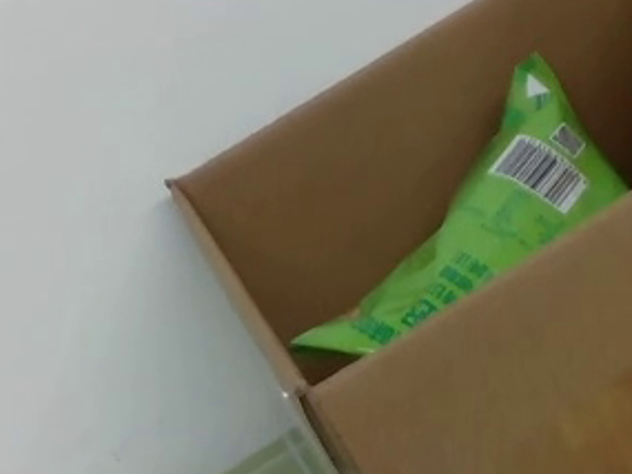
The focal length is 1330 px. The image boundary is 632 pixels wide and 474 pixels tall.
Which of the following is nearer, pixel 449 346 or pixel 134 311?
pixel 449 346

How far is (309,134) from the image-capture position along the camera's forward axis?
2.072 ft

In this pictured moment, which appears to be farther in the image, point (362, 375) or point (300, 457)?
point (300, 457)

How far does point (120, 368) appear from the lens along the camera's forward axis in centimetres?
67.0

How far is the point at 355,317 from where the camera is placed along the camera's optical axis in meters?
0.539

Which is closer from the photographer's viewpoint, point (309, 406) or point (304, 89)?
point (309, 406)

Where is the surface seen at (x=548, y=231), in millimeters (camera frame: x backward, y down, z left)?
(-555, -2, -97)

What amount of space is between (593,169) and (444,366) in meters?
0.169

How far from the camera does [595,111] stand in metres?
0.669

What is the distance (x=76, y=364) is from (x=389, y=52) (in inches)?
8.51

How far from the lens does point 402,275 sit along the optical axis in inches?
21.86

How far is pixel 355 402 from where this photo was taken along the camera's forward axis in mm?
454

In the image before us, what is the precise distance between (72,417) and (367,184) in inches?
7.45

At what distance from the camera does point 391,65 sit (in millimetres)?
628

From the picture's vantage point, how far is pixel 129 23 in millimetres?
594

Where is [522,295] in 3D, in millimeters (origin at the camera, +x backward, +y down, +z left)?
(-455, 20, -70)

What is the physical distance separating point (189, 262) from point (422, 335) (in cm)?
22.9

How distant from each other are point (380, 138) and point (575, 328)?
0.200 meters

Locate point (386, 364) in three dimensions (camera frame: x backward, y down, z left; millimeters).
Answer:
(-452, 43, -24)

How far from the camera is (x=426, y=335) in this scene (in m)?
0.452

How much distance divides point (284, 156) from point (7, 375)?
0.567ft
